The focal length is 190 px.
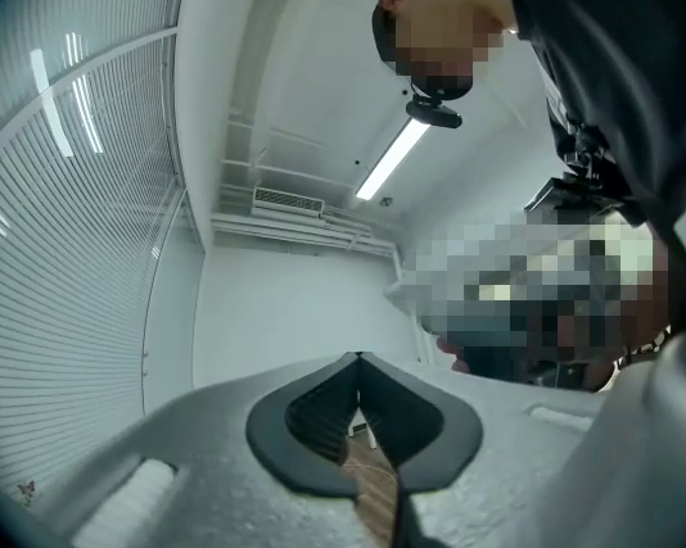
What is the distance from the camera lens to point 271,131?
181.3 cm

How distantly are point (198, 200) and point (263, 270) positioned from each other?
1311 millimetres

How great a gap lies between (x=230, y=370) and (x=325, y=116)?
3.06 m

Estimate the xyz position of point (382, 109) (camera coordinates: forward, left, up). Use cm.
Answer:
(171.1, -40.4, 184.4)

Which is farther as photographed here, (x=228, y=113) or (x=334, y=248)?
(x=334, y=248)

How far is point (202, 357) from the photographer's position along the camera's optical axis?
187.8cm

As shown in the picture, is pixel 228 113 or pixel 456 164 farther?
pixel 456 164

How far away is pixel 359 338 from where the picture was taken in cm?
287.8

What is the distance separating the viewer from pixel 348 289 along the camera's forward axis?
318.0cm

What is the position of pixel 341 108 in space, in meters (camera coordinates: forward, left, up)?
(1.695, 0.060, 1.801)

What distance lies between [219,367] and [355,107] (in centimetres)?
327.6

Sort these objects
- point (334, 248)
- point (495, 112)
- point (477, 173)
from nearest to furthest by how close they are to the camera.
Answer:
point (495, 112) < point (477, 173) < point (334, 248)

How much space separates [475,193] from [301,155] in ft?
8.24

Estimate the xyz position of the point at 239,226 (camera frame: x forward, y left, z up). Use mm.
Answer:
(2343, 1351, 598)

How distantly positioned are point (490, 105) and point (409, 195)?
180.2 cm

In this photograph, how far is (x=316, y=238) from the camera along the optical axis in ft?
9.25

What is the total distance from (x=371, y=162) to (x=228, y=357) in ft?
10.06

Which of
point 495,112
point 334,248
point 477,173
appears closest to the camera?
point 495,112

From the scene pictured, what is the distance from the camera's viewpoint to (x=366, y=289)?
334.1cm

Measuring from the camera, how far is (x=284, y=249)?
9.719 feet

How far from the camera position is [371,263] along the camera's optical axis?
143.60 inches

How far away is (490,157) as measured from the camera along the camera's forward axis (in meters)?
2.04

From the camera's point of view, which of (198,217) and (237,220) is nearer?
(198,217)
